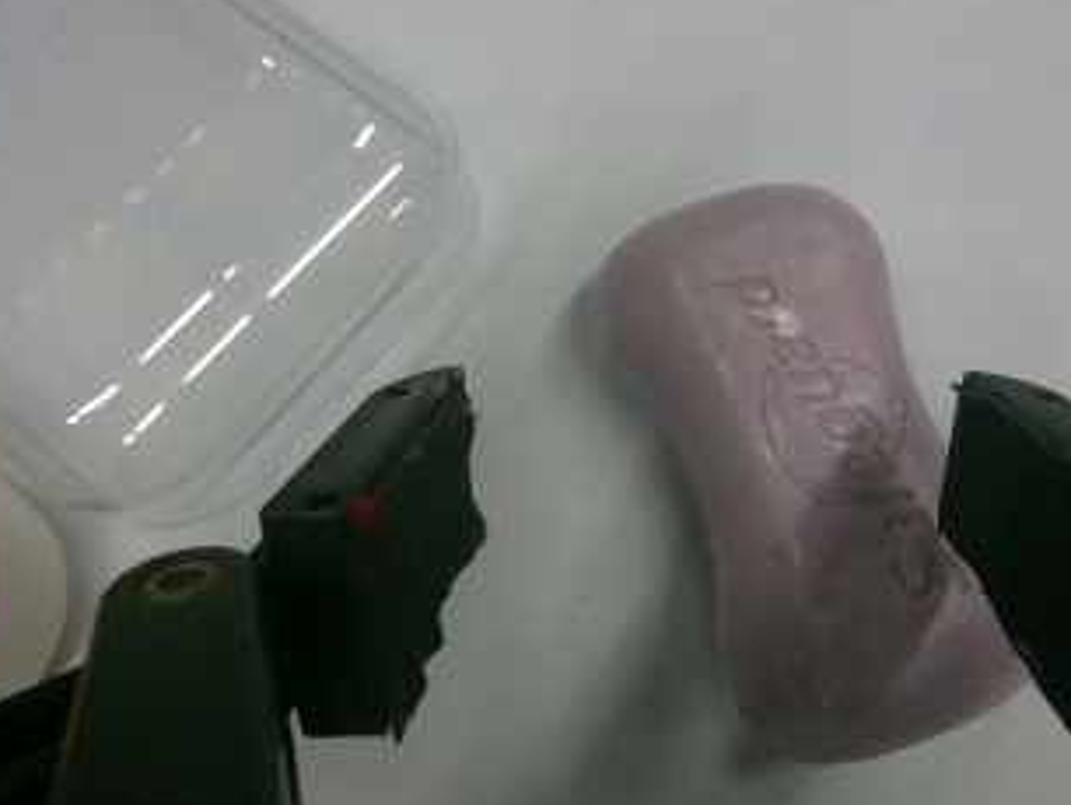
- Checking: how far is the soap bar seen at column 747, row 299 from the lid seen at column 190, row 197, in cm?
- around 11.9 cm
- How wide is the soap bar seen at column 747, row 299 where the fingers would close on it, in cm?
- around 3.7 cm
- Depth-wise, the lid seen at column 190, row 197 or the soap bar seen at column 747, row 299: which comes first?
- the soap bar
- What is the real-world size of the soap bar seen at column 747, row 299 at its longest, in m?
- around 0.088 m
